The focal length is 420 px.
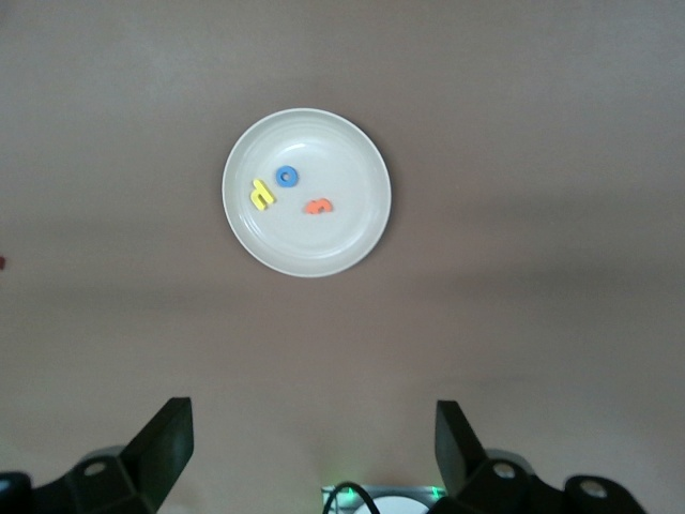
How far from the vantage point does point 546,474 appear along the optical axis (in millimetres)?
626

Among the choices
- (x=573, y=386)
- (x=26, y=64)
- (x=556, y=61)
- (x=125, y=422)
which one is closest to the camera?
(x=556, y=61)

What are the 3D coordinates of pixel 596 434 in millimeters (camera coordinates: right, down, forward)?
(366, 255, 596)

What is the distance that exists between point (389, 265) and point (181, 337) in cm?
31.3

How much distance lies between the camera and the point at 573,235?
19.91 inches

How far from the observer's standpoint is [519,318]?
0.546 meters

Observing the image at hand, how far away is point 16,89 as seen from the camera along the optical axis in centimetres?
48.9

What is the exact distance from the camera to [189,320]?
22.79 inches

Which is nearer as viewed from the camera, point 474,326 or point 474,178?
point 474,178

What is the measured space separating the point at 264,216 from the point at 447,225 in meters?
0.227

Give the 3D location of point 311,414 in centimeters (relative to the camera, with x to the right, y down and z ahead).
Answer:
(-5.0, 23.3, 61.7)

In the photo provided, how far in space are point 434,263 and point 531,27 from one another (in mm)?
282

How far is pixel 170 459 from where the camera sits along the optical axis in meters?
0.130

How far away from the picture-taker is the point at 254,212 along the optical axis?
0.514 meters

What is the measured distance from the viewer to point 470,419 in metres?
0.601

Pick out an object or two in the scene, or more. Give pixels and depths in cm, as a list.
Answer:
- beige plate [322, 256]: 52.6 cm

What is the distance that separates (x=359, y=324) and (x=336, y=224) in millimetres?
145

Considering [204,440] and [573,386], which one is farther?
[204,440]
